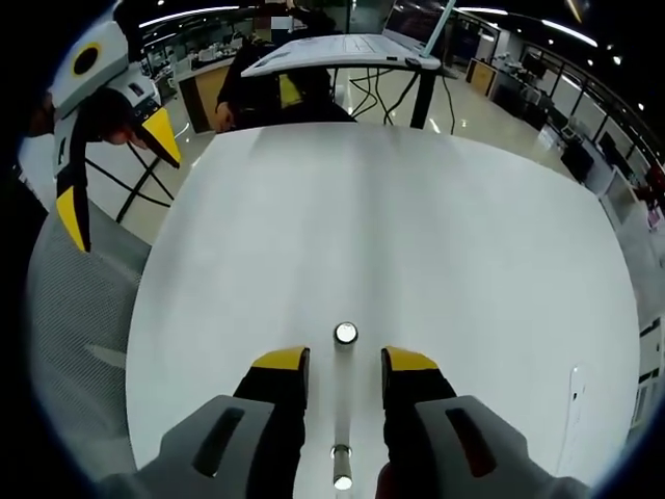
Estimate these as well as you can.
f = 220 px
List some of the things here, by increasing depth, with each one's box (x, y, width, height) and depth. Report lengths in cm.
- silver metal cylinder: [334, 322, 24, 26]; 12.4 cm
- white desk: [127, 124, 512, 373]; 21.1 cm

